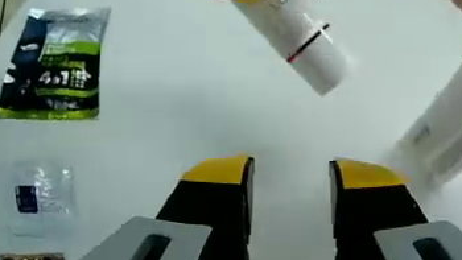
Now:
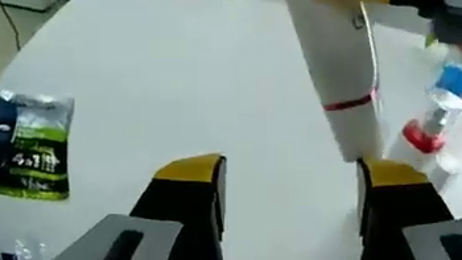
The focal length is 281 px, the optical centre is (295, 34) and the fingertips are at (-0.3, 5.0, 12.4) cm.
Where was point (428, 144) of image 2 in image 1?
out of view
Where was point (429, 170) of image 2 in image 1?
out of view
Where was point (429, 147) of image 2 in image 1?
out of view
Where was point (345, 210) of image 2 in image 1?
[392, 140]
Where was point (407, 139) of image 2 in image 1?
out of view
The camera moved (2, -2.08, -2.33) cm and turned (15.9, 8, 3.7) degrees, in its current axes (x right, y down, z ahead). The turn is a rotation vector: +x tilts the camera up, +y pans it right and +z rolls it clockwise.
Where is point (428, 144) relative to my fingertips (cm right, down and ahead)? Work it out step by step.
Match in image 1: out of view, so can't triangulate
Depth ≈ 21.0 cm
Right of the camera ≈ 11.5 cm
Down from the camera ≈ 9.5 cm
Offset = (right, down, depth) − fingertips = (11.5, 9.5, 21.0) − (-0.3, 5.0, 12.4) = (11.8, 4.5, 8.6) cm
Is that point where the fingertips would close? no
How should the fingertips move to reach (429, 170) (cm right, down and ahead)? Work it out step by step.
Match in image 1: out of view, so can't triangulate
Depth ≈ 20.2 cm
Right of the camera ≈ 11.6 cm
Down from the camera ≈ 11.8 cm
Offset = (right, down, depth) − fingertips = (11.6, 11.8, 20.2) − (-0.3, 5.0, 12.4) = (11.9, 6.8, 7.8) cm
Is that point where the fingertips would close? no
